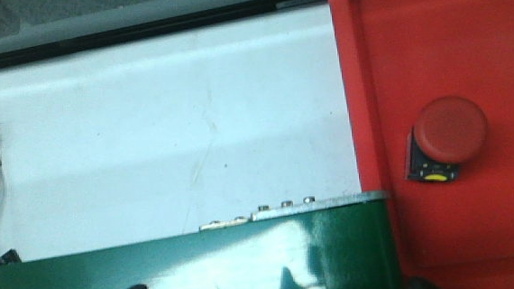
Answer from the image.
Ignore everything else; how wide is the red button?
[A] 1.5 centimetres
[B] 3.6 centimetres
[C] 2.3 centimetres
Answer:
B
